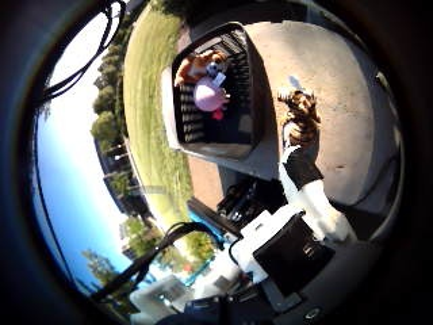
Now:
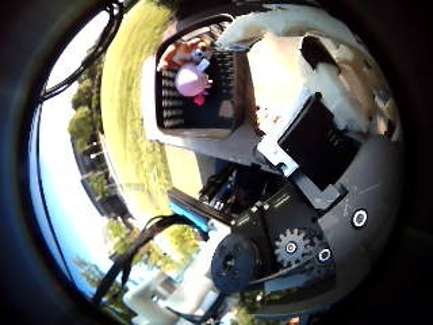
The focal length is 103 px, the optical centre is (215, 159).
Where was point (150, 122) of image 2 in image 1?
[171, 134]
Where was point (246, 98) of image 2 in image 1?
[266, 112]
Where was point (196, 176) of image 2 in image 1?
[217, 184]
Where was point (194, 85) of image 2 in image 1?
[211, 101]
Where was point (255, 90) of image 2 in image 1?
[274, 103]
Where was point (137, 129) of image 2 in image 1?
[160, 135]
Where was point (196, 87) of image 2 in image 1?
[214, 102]
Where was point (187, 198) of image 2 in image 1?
[206, 209]
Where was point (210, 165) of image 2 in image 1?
[231, 175]
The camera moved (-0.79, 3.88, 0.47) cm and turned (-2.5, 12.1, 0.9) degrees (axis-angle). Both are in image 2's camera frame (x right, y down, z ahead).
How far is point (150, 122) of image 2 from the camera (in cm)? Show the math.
Same point in image 1: (171, 134)
Lens distortion: too large to triangulate
Estimated depth ≈ 59.2 cm
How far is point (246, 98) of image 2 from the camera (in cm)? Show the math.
Same point in image 1: (266, 112)
Lens distortion: too large to triangulate
Estimated depth ≈ 29.4 cm
